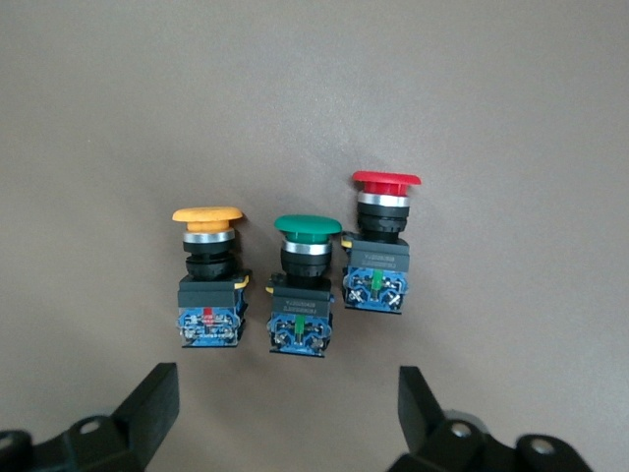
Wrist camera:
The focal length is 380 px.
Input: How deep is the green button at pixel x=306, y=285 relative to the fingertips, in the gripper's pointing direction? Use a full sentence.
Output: The axial distance from the jaws to the green button at pixel x=306, y=285 is 5.5cm.
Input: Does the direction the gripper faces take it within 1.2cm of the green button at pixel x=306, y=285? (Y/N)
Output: N
